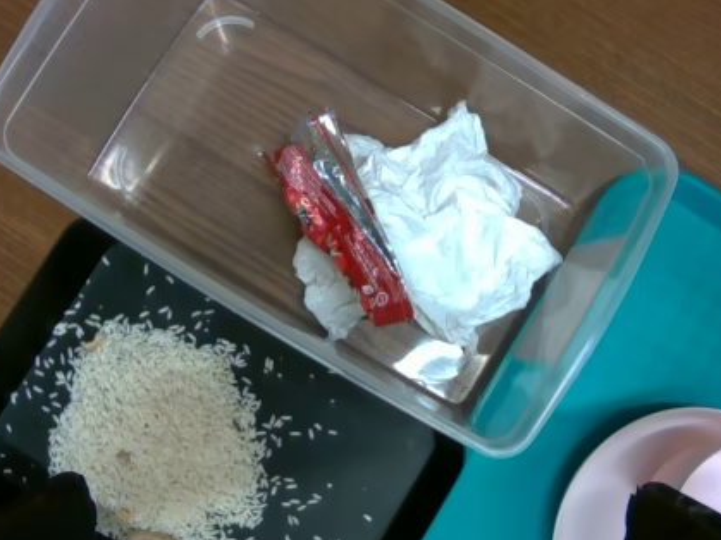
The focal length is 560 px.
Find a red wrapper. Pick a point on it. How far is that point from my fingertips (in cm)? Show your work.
Where the fingertips would meet: at (358, 505), depth ≈ 9.5 cm
Red wrapper: at (310, 162), depth ≈ 32.2 cm
Forward = object depth − fingertip depth = 32.2 − 9.5 = 22.7 cm
Right of the fingertips ≈ -3.0 cm
Down from the fingertips ≈ -11.8 cm
Distance = √(forward² + right² + down²) = √(22.7² + (-3.0)² + (-11.8)²) = 25.8 cm
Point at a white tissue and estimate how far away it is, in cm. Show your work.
Position in the image: (474, 255)
Edges: (425, 132), (500, 317)
Apparent size = √((500 − 425)² + (317 − 132)²) = 200 px
True size ≈ 12.4 cm
Depth = focal length × true size / apparent size = 560 × 12.4 / 200 = 34.7 cm
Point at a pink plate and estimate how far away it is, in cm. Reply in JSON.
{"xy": [689, 432], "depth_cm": 36.3}
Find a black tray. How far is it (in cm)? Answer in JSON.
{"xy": [389, 463], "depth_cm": 36.2}
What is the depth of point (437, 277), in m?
0.34
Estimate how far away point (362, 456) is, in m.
0.36
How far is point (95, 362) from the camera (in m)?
0.35
